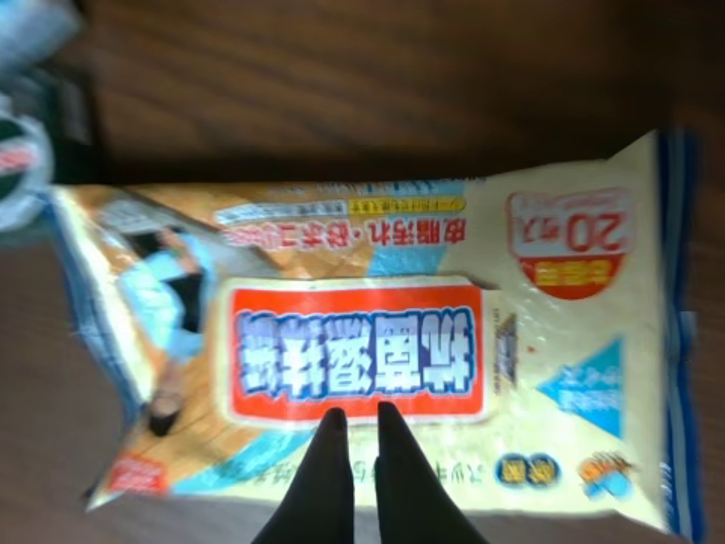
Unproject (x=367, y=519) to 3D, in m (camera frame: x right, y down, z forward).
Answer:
(0.001, 0.035, 0.068)

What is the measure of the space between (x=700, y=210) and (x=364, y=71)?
0.135m

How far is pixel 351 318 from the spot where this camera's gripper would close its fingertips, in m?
0.064

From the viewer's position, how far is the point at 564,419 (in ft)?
0.523

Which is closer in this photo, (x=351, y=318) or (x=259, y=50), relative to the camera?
(x=351, y=318)

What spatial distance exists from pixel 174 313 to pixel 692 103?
19.9 centimetres

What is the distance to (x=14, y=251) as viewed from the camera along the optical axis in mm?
216

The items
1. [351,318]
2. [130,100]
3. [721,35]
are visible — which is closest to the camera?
[351,318]

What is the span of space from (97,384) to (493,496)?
0.171 m

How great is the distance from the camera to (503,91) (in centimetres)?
18.6

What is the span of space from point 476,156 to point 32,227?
17.5 centimetres

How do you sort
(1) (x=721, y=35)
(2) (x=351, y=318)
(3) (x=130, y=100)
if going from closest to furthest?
1. (2) (x=351, y=318)
2. (1) (x=721, y=35)
3. (3) (x=130, y=100)

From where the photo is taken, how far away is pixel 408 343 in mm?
156

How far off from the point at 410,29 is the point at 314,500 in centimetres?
17.9

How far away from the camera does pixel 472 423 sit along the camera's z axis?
0.159 metres

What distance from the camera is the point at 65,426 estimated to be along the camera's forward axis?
0.217 metres

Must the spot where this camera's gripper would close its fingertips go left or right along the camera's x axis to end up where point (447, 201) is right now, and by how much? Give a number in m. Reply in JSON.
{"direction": "right", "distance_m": 0.030}

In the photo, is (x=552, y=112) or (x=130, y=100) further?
(x=130, y=100)

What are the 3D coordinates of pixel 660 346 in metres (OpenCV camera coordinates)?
(0.096, 0.024, 0.160)

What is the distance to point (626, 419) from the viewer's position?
160 millimetres

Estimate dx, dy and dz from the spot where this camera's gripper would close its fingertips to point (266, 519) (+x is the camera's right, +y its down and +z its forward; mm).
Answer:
(-38, 71, 112)

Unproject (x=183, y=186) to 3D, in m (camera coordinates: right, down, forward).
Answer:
(-0.061, -0.029, 0.164)

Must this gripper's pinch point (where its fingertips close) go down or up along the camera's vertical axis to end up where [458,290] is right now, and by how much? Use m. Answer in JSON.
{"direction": "up", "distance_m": 0.028}

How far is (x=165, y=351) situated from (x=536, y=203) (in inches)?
5.26

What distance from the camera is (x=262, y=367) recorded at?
159 millimetres

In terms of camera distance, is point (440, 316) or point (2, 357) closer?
point (440, 316)

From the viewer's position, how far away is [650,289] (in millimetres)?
158
